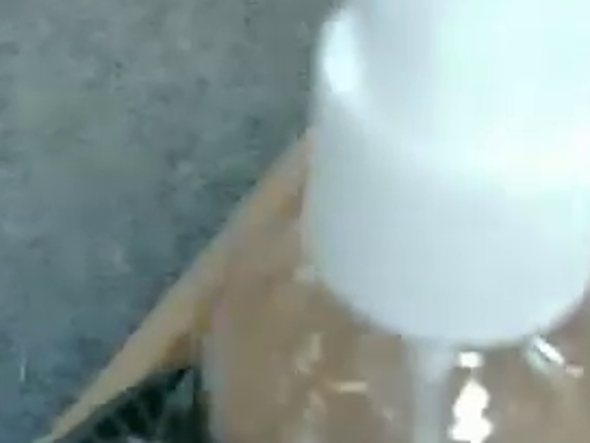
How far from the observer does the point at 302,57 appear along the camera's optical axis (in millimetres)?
251

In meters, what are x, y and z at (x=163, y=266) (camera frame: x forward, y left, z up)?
(0.206, 0.028, -0.009)

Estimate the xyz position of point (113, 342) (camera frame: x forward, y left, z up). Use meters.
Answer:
(0.194, 0.036, -0.024)

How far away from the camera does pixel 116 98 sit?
242mm

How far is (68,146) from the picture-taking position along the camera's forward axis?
231 millimetres

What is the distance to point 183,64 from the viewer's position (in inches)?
9.83

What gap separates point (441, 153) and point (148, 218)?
0.530ft

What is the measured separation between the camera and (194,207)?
0.713 ft

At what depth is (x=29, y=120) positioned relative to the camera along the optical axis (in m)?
0.237

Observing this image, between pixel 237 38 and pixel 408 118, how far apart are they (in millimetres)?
204

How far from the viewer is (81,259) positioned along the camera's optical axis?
0.208 meters

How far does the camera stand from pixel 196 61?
25.0 centimetres

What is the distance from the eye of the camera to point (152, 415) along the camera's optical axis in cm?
10.9

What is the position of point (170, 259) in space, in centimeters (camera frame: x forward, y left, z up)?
(20.8, 2.6, -0.8)
